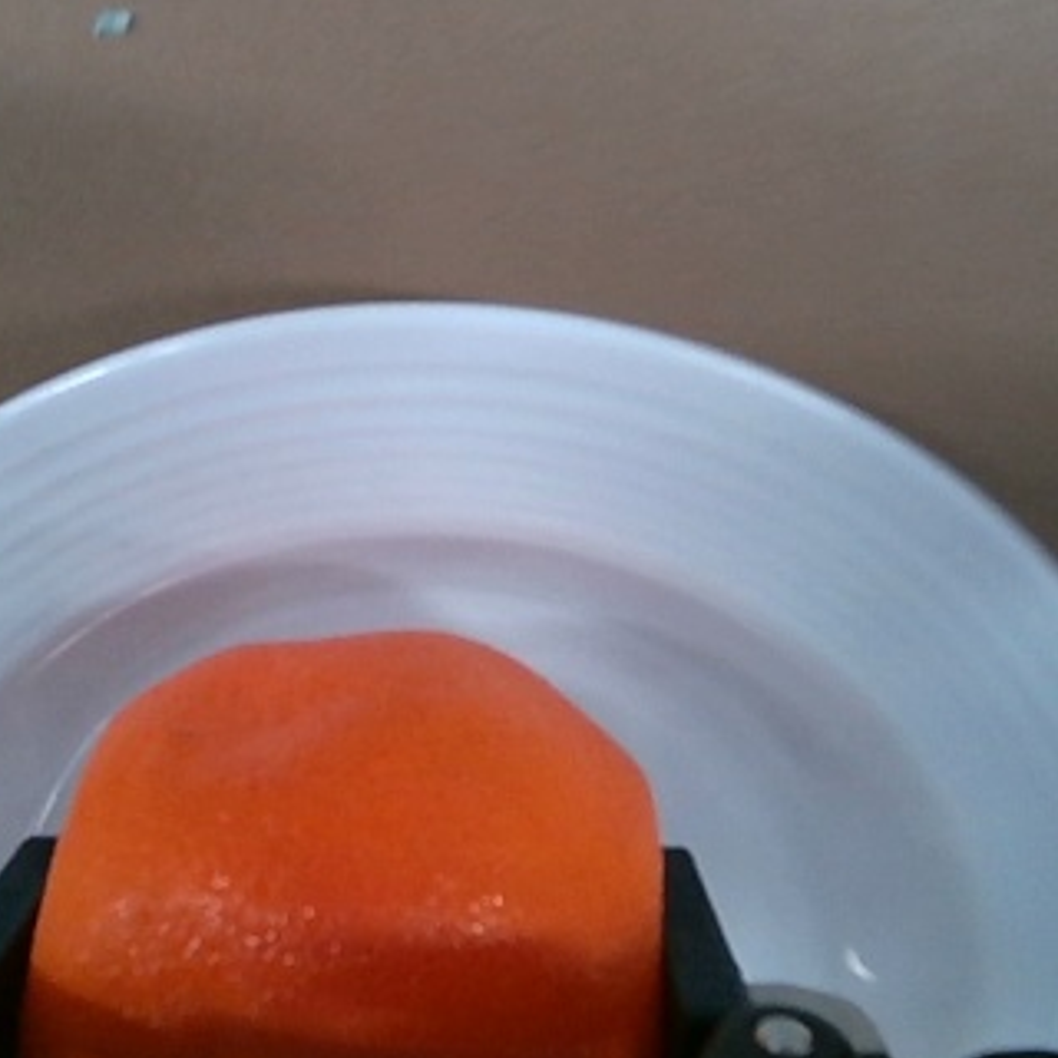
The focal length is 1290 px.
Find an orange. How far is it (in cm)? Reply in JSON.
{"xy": [345, 894], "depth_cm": 12.0}
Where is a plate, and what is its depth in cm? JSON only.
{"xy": [461, 431], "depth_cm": 16.6}
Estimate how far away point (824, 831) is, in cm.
19.1
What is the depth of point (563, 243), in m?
0.178
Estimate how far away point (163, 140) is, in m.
0.174
